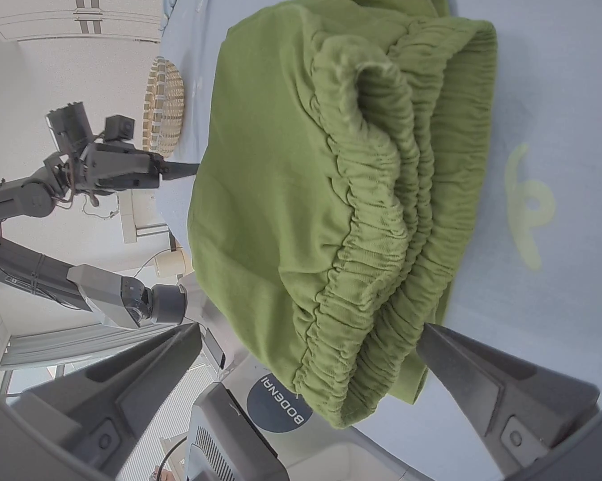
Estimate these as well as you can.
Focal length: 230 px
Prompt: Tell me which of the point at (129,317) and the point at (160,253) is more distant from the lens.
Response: point at (160,253)

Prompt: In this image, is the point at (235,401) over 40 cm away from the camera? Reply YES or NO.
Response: NO.

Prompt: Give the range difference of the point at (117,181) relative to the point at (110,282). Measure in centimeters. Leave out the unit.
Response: -13.9

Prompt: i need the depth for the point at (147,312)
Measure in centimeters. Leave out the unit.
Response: 40.0

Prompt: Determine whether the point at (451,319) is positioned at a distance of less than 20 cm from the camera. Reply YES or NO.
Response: YES.

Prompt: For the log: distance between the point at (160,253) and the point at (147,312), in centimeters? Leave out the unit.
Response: 352.0

